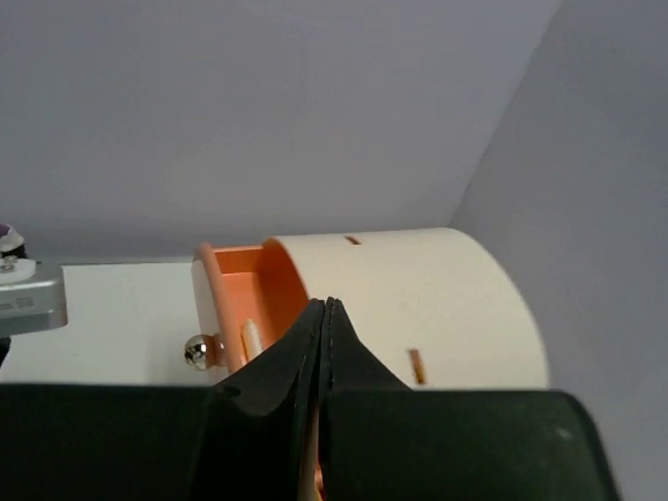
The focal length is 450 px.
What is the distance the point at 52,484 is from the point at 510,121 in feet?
2.284

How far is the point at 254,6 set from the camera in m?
0.477

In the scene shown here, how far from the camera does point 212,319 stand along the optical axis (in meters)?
0.306

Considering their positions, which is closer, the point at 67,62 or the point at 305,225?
the point at 67,62

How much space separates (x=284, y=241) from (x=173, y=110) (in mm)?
291

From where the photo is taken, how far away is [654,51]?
1.443ft

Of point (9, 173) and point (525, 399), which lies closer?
point (525, 399)

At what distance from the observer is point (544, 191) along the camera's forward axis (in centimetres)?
57.9

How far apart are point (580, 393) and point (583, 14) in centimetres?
44.3

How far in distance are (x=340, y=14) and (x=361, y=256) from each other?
31.8 cm

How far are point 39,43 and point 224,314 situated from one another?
0.374m

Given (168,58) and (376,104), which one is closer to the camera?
(168,58)

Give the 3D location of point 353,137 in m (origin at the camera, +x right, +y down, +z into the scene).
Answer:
(0.026, -0.152, 0.617)

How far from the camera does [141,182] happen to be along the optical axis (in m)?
0.586

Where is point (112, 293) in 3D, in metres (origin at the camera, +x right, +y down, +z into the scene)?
(-0.275, 0.054, 0.565)

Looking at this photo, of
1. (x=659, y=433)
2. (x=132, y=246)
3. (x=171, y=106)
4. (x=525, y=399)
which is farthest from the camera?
(x=132, y=246)

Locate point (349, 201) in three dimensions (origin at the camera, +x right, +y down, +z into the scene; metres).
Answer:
(0.024, -0.075, 0.693)

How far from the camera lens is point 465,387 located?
29.2 cm

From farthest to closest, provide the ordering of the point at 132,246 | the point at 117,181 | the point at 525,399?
the point at 132,246, the point at 117,181, the point at 525,399

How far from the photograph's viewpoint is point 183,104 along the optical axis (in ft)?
1.740

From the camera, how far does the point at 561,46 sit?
551 mm

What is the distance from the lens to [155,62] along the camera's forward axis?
49.2cm

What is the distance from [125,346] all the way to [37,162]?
24.1 centimetres
